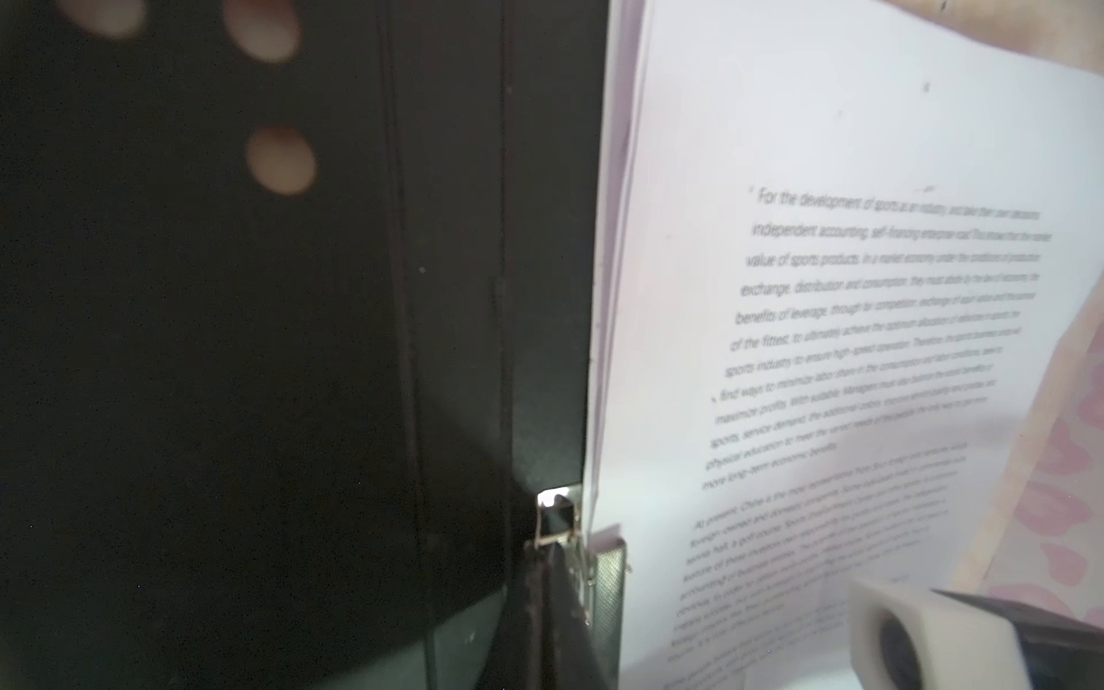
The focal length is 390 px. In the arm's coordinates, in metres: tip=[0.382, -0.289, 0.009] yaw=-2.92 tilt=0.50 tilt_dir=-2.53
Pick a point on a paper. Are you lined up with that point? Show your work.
Paper: pixel (860, 236)
Where the gripper would land: (523, 545)
Gap right in the picture: about 0.103 m
Gap up in the picture: about 0.072 m
Picture right, in the arm's axes = (cos(yaw), sin(yaw)) = (cos(-2.92), sin(-2.92)) = (-0.976, -0.220)
Picture up, in the arm's axes = (-sin(yaw), cos(yaw)) = (0.220, -0.976)
Move = gap right * picture right + gap up * picture up = 0.103 * (-0.976, -0.220) + 0.072 * (0.220, -0.976) = (-0.085, -0.093) m
Goal = tip + move = (0.382, -0.289) + (-0.085, -0.093) = (0.297, -0.382) m
Distance to move = sqrt((-0.085)^2 + (-0.093)^2) = 0.126 m
Lined up (within 0.02 m)? 0.126 >= 0.02, so no
